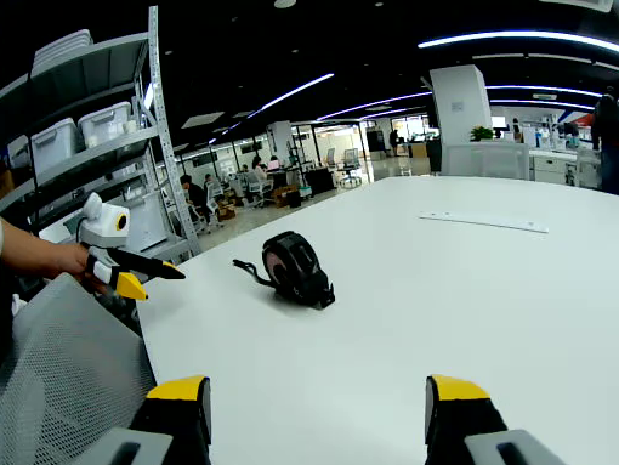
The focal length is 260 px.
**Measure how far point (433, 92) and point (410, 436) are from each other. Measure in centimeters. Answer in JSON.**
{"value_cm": 563.2}

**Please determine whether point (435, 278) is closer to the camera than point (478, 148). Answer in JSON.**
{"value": true}

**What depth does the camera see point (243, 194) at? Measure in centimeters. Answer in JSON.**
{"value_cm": 546.2}

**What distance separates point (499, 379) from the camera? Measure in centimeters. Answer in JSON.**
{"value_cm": 13.6}

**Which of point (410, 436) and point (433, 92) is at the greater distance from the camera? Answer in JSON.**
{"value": "point (433, 92)"}

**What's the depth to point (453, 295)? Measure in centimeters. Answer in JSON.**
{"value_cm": 25.8}

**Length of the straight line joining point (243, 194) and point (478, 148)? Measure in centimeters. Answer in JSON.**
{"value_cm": 505.7}

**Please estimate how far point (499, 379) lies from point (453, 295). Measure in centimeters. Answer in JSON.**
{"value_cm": 13.0}

